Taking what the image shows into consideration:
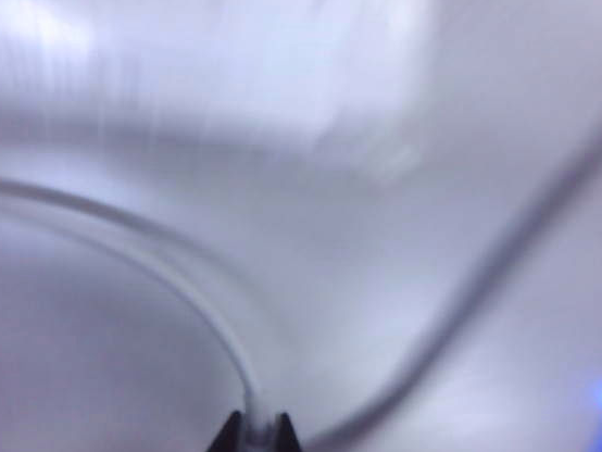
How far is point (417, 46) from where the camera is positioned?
104 mm

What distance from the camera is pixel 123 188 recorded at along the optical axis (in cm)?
10.0

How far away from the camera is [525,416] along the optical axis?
0.429 ft

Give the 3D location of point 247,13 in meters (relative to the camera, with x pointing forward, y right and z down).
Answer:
(0.094, -0.010, -0.040)

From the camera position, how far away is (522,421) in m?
0.13

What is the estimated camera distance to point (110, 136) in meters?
0.10

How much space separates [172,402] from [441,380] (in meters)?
0.07

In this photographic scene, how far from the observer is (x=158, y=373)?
0.359 ft

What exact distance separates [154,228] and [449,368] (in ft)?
0.26

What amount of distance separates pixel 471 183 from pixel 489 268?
0.02 m

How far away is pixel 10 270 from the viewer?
0.329ft

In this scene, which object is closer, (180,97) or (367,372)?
(180,97)

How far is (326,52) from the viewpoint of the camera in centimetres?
10.0

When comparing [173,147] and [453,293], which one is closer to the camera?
[173,147]

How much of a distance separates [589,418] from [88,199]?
0.454ft

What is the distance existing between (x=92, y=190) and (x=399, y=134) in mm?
65

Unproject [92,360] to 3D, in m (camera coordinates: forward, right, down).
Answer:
(0.106, -0.044, 0.029)

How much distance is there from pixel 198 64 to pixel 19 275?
0.182ft

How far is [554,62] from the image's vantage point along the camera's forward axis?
0.364 ft

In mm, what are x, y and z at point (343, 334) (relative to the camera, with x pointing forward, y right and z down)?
(114, 10, 25)
